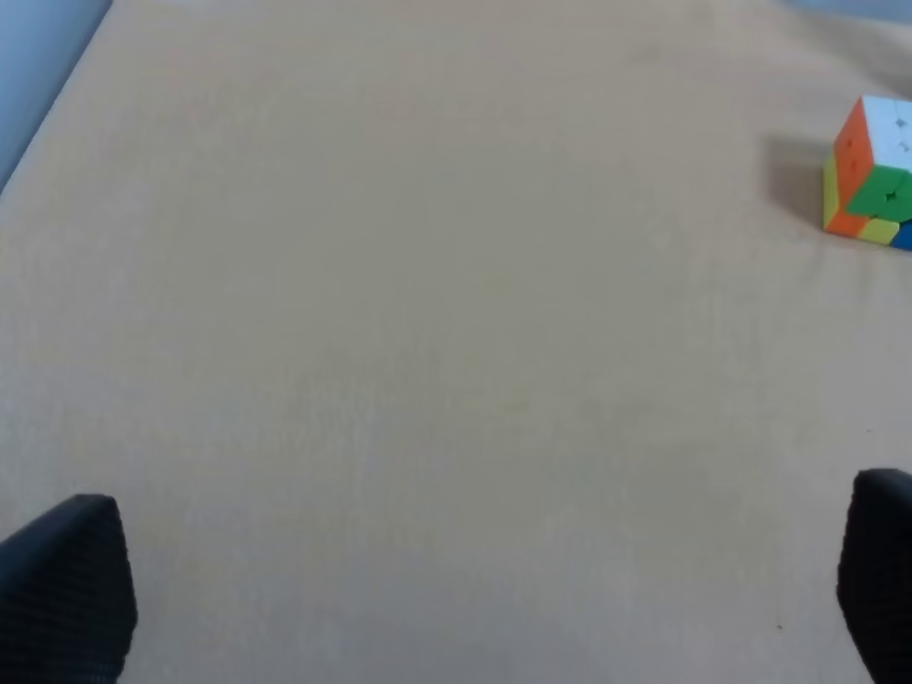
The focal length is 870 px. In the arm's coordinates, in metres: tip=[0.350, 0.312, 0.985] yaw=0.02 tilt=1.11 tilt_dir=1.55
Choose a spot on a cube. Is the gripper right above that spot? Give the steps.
Cube: at (872, 171)
Where the gripper would land: below the picture
Gap right in the picture ≈ 0.224 m
Gap up in the picture ≈ 0.292 m
Picture right, in the arm's axes = (cos(yaw), sin(yaw)) = (cos(0.02), sin(0.02)) = (1.000, 0.020)
Picture up, in the arm's axes = (-sin(yaw), cos(yaw)) = (-0.020, 1.000)
Move = gap right × picture right + gap up × picture up = 0.224 × (1.000, 0.020) + 0.292 × (-0.020, 1.000) = (0.218, 0.296) m
New position = tip + move = (0.350, 0.312) + (0.218, 0.296) = (0.568, 0.608) m
Length of the move = √(0.218² + 0.296²) = 0.368 m
Lined up (within 0.02 m)? 0.368 ≥ 0.02, so no
